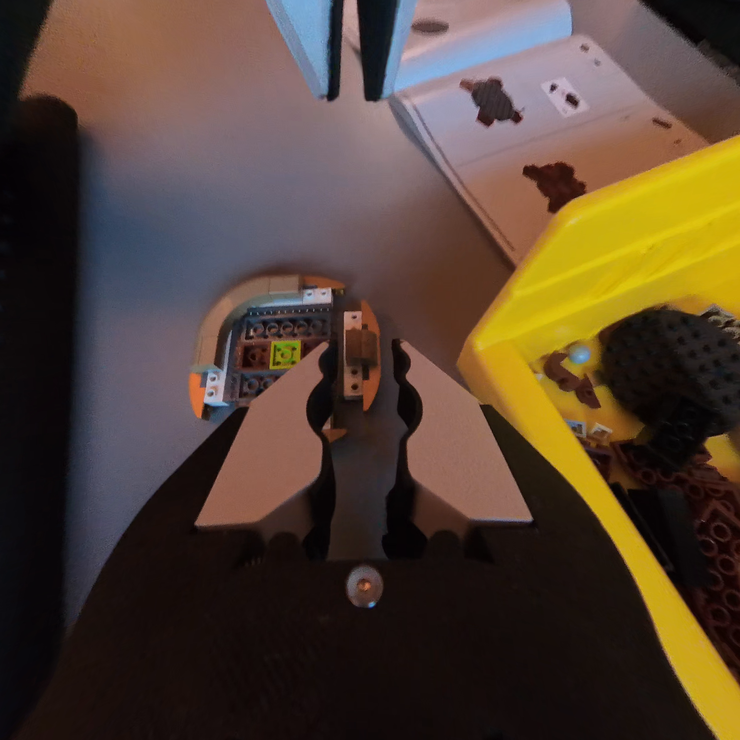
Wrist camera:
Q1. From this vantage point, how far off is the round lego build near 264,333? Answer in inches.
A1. About 6.7 inches.

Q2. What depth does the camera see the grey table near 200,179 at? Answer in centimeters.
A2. It's 22.8 centimeters away.

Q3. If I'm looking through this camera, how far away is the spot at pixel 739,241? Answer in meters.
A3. Roughly 0.128 meters.

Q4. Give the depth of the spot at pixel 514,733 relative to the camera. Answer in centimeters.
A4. Depth: 3.7 centimeters.

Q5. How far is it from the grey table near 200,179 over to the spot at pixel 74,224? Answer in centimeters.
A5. Roughly 8.8 centimeters in a straight line.

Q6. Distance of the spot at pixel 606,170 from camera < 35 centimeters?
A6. yes

